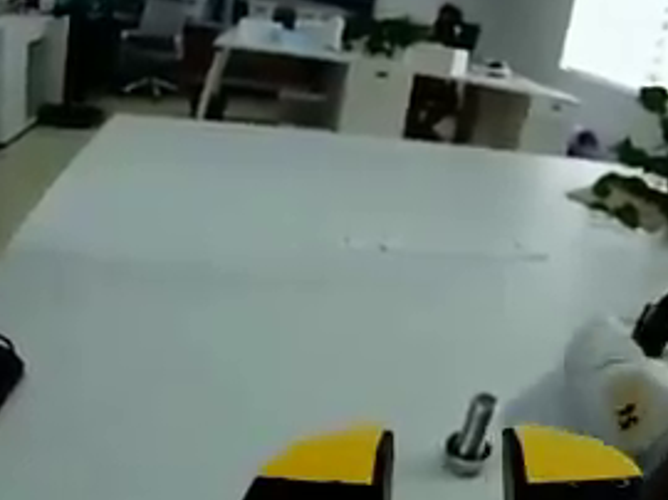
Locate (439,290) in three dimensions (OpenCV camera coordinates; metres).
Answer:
(0.124, 0.049, 0.613)

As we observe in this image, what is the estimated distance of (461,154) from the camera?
123.6cm

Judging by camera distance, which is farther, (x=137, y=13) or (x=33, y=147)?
(x=137, y=13)

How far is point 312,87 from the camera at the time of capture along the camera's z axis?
469.3 centimetres

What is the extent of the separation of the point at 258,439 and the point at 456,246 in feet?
1.507

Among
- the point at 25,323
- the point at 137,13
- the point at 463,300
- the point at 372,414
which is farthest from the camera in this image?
the point at 137,13

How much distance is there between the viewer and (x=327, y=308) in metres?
0.553

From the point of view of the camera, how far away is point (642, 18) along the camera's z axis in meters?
3.087

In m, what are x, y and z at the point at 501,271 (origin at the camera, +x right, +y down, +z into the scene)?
(0.224, 0.030, 0.679)

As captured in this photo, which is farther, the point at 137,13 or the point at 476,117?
the point at 137,13

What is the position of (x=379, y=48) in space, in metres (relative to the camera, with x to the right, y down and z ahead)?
(0.290, -1.411, 3.479)

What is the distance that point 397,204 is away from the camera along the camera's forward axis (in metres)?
0.865

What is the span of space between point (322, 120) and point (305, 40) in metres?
0.715

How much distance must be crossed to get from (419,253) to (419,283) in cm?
8.1

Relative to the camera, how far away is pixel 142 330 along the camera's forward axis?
1.547ft

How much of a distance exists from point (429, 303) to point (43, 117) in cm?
404.5

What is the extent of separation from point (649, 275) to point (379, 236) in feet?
1.421

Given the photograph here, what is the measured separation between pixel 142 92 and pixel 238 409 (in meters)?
4.977

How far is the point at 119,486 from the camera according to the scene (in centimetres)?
31.3

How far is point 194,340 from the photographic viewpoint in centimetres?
47.3

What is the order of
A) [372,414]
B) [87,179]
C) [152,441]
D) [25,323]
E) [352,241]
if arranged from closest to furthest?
[152,441] → [372,414] → [25,323] → [352,241] → [87,179]

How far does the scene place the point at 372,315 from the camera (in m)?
0.550

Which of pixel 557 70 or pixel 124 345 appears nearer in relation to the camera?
pixel 124 345
